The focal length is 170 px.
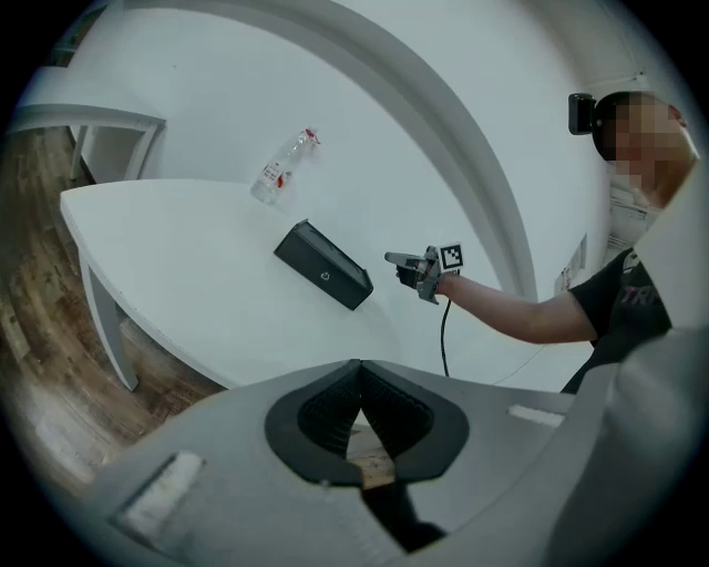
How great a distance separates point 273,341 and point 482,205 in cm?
94.6

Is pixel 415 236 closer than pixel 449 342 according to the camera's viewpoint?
Yes

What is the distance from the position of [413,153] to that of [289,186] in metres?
0.492

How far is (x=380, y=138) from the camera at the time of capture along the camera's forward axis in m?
0.506

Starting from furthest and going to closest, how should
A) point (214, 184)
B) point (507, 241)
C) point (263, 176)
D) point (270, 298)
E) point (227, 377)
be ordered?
point (507, 241) → point (263, 176) → point (214, 184) → point (270, 298) → point (227, 377)

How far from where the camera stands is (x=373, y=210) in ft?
2.068

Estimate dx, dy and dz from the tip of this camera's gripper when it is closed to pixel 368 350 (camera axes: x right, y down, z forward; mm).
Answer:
(20, 102, 246)

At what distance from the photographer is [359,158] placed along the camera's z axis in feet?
1.760

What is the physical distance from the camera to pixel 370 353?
352 millimetres

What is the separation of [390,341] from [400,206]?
0.512 m

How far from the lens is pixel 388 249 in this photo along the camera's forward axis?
709 millimetres

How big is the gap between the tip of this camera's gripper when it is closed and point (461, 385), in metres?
0.062

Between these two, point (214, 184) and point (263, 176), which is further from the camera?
point (263, 176)

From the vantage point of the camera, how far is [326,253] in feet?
1.243

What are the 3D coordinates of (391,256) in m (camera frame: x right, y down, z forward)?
(0.090, -0.062, 0.412)

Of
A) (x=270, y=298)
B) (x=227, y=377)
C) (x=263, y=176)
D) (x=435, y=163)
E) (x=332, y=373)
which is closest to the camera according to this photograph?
(x=332, y=373)

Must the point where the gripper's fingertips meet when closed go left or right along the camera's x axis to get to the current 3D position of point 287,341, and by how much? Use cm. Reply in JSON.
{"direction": "left", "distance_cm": 10.4}

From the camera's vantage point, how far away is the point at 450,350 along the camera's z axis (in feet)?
3.488

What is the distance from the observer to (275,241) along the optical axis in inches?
15.46

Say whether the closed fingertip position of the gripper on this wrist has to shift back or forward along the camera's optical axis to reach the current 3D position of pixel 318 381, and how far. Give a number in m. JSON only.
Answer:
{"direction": "back", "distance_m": 0.033}

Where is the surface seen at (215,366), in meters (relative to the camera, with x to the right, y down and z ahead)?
(-0.135, 0.082, 0.123)

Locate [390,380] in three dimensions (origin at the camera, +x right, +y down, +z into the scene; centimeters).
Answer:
(1.8, 5.2, 7.9)

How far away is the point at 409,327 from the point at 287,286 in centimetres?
80.7

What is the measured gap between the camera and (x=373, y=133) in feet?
1.622

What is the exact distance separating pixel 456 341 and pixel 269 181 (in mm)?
1367

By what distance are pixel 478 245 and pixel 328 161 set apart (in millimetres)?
796
